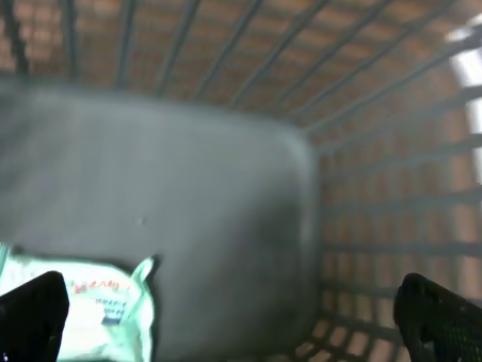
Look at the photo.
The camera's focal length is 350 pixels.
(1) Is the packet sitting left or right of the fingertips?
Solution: left
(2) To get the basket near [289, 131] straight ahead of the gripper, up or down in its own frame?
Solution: down
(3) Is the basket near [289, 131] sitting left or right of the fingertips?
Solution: right
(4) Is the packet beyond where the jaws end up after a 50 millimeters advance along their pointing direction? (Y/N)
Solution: Y
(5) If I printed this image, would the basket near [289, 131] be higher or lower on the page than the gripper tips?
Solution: higher
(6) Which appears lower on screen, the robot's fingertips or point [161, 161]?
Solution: the robot's fingertips
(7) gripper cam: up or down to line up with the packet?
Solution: down
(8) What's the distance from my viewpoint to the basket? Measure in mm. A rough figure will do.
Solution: 376
